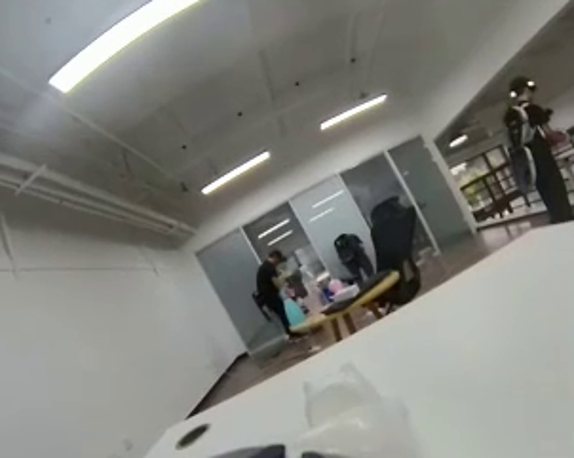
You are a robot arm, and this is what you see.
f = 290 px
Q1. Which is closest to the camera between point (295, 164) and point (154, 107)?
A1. point (154, 107)

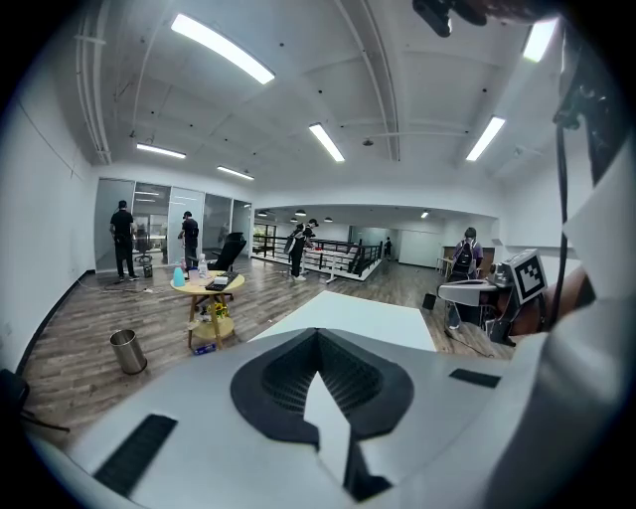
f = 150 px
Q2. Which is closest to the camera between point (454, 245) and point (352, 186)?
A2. point (352, 186)

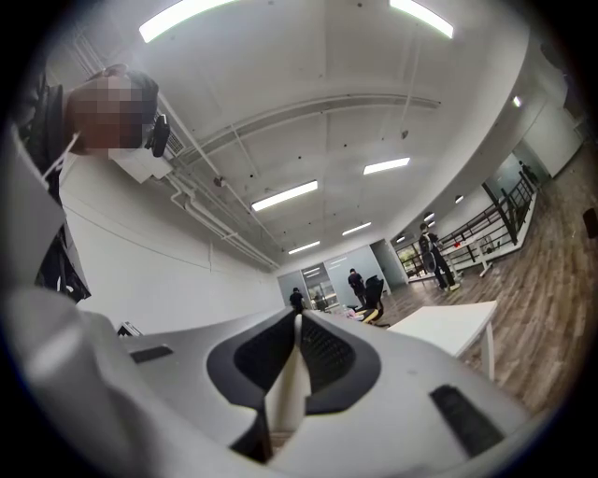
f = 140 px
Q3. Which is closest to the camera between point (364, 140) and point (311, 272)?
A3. point (364, 140)

